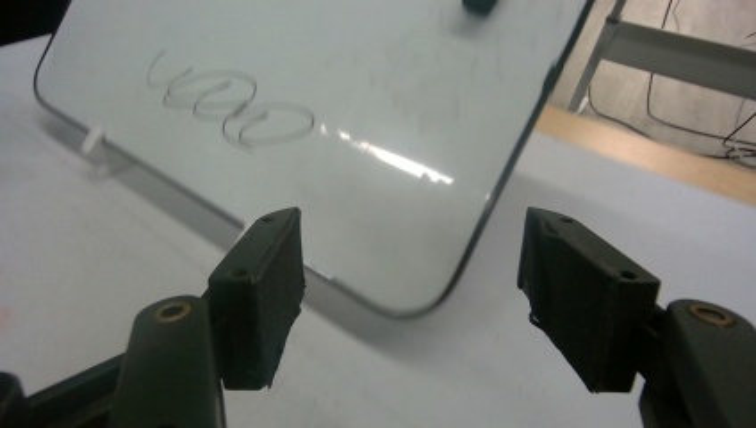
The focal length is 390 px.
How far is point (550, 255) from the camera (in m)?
0.087
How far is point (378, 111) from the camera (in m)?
0.219
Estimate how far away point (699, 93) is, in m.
1.867
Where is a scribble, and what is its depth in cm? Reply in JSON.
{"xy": [198, 91], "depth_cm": 26.7}
